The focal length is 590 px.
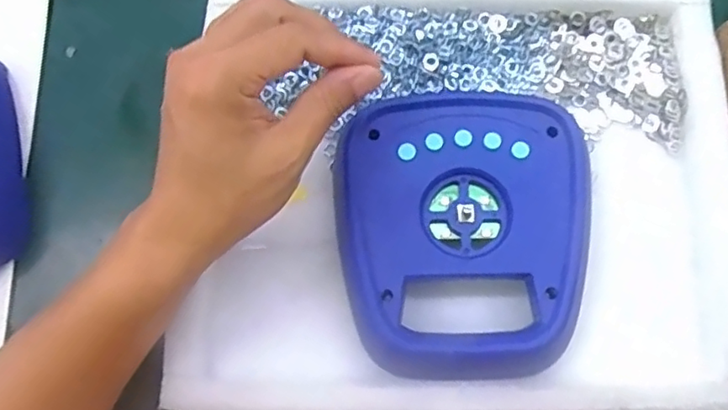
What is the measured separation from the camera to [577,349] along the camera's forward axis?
0.371m

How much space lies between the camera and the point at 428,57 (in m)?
0.408

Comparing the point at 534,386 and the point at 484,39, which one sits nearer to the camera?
the point at 534,386

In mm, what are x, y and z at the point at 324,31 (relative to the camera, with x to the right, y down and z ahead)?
(-19, -89, 302)

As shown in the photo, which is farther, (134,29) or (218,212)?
(134,29)

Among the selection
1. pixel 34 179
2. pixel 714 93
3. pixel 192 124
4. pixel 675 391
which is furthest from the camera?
pixel 34 179

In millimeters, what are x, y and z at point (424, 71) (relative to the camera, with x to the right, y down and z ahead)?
(44, -94, 410)

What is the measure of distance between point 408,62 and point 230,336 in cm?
21.7

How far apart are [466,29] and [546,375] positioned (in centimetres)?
24.0

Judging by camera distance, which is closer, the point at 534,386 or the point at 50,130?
the point at 534,386

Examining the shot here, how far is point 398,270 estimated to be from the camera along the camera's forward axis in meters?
0.353

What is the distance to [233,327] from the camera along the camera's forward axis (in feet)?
1.272

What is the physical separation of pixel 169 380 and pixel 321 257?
0.382 feet

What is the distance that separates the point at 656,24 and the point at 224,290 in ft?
1.159

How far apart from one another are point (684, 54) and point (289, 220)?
0.980 feet

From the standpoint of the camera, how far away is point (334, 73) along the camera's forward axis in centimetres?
31.2

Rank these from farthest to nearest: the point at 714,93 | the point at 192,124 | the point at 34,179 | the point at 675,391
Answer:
the point at 34,179 → the point at 714,93 → the point at 675,391 → the point at 192,124

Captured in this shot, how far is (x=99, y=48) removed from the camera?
18.62 inches

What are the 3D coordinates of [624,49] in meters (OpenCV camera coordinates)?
(0.188, -0.112, 0.406)

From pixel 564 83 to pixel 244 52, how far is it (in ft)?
0.761

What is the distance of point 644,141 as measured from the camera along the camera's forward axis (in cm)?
39.8

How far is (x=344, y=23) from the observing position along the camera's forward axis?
0.418 meters

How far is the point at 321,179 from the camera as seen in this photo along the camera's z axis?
407 millimetres
